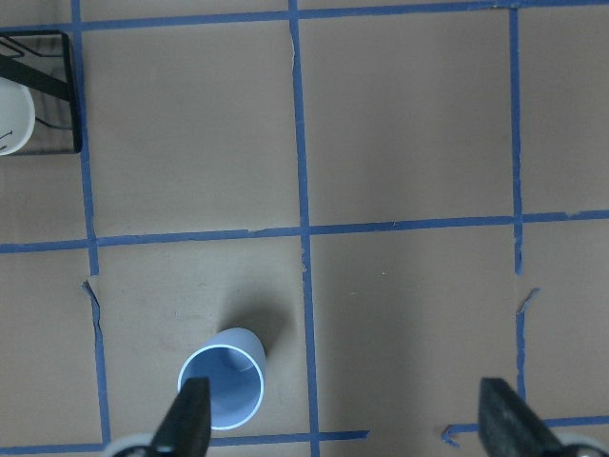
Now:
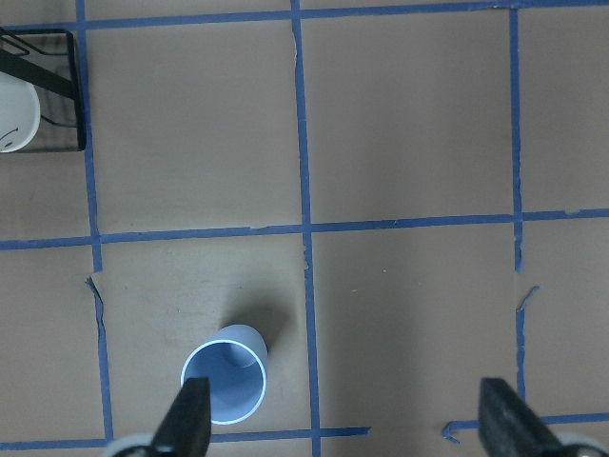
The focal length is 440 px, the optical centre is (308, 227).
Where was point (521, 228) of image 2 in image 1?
[521, 230]
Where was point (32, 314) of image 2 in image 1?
[29, 318]
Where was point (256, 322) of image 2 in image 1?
[254, 325]
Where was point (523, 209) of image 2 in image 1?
[523, 211]
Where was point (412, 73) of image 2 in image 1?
[411, 74]
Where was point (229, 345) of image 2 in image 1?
[227, 349]
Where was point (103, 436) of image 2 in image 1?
[100, 440]
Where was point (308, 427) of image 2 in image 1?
[307, 430]
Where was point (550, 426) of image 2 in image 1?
[550, 427]
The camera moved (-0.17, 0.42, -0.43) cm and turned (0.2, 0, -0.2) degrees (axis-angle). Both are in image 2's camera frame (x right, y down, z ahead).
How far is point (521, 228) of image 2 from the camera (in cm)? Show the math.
Same point in image 1: (521, 230)
Lens distortion: small
Corrected for the turn = (521, 230) rotated by (-0.2, 0, 0.2) degrees = (521, 232)
Shift in y = 232 - 228 = 4 px, too small to triangulate
Estimated depth: about 50.0 cm
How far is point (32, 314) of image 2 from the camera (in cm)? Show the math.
Same point in image 1: (29, 318)
Lens distortion: small
Corrected for the turn = (29, 318) rotated by (-0.2, 0, 0.2) degrees = (28, 319)
Shift in y = 319 - 314 = 5 px, too small to triangulate
Estimated depth: about 50.4 cm
